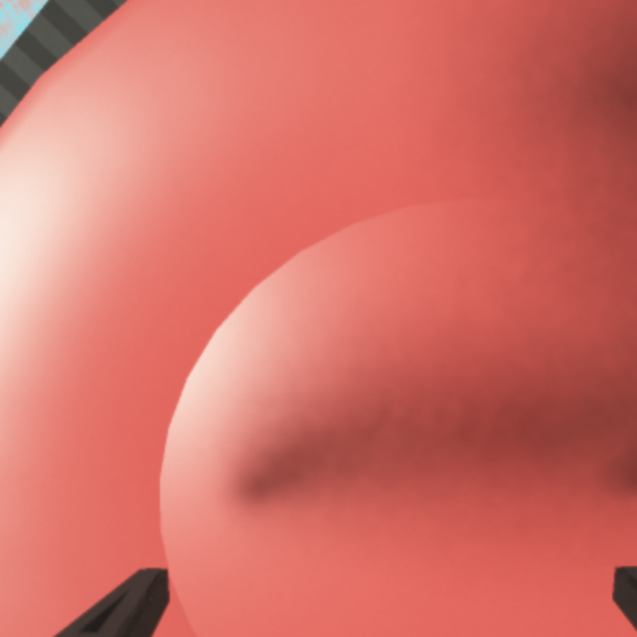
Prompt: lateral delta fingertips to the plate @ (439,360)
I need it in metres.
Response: 0.013 right

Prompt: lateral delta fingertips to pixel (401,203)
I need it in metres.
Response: 0.004 right

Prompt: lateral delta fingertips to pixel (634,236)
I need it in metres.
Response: 0.057 right

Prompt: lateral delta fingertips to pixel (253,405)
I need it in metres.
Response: 0.031 left

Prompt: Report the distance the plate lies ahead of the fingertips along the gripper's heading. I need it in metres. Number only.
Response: 0.032

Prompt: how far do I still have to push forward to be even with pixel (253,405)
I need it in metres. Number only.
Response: 0.032

